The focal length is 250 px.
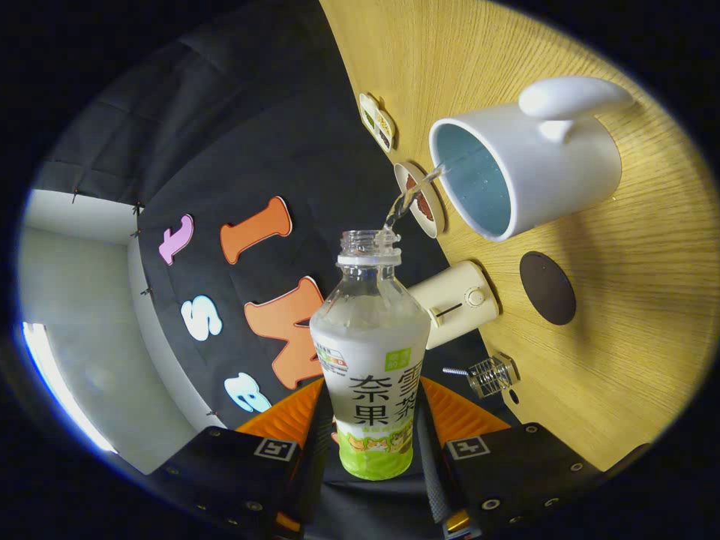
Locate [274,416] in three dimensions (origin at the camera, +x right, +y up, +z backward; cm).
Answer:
(-4.3, -8.0, -9.3)

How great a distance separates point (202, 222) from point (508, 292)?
1087 mm

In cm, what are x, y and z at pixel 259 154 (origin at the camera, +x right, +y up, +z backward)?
(-40.2, 52.9, -81.7)

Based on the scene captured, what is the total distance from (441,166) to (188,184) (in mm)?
1254

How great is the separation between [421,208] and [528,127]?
47.0 cm

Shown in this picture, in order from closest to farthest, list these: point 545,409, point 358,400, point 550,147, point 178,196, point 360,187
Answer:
1. point 550,147
2. point 358,400
3. point 545,409
4. point 360,187
5. point 178,196

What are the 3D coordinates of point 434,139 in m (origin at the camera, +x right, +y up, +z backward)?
(0.037, 0.078, -0.106)

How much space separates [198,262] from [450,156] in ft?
3.431

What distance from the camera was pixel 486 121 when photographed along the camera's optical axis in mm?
73

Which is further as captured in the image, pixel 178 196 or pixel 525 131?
pixel 178 196

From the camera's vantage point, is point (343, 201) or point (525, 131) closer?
point (525, 131)

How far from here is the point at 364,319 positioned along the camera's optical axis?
98mm

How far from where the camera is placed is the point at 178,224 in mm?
915

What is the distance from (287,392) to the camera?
29.95 inches

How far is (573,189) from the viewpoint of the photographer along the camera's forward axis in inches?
2.83

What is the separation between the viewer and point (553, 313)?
0.206 metres

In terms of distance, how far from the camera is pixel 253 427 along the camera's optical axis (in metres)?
0.082

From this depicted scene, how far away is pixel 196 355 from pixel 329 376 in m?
1.133

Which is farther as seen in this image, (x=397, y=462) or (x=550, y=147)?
(x=397, y=462)

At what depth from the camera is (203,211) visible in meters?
0.873

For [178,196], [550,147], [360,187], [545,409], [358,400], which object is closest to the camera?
[550,147]

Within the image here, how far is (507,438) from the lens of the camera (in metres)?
0.058

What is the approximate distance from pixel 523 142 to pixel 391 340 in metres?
0.106
